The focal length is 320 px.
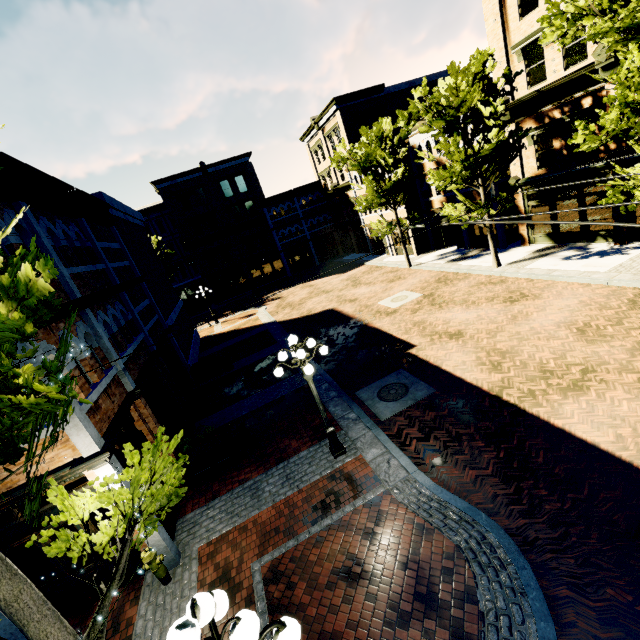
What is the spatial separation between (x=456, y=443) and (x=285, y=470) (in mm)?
4622

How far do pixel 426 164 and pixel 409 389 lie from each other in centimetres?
2021

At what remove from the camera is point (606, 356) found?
9.02 metres

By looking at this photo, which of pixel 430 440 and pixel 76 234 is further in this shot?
pixel 76 234

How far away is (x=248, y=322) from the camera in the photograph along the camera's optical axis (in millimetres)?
26062

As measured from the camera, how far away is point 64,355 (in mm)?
3486

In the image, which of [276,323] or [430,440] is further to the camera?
[276,323]

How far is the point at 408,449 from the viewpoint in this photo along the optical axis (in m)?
8.35

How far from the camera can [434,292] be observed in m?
18.3

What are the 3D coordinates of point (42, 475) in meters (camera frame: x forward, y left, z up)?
(6.13, 5.32, -2.98)

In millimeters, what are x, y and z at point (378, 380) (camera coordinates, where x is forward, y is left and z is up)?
(11812, -2159, -2233)

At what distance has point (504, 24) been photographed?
52.9 feet

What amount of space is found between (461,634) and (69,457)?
745 centimetres

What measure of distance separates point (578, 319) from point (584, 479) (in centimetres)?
698

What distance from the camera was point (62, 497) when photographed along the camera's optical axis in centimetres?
482

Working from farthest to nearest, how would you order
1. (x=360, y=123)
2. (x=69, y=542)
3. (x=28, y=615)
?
1. (x=360, y=123)
2. (x=69, y=542)
3. (x=28, y=615)

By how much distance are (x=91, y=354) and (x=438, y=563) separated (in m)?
8.83

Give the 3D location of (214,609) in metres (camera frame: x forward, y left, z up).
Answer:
(2.91, 0.96, -2.63)

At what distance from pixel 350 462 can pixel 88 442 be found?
591 centimetres

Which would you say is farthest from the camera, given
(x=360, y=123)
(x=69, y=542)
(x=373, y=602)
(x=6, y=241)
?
(x=360, y=123)

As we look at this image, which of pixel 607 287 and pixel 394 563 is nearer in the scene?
pixel 394 563

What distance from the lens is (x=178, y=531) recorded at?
27.0ft

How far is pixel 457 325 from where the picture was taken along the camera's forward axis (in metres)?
13.7
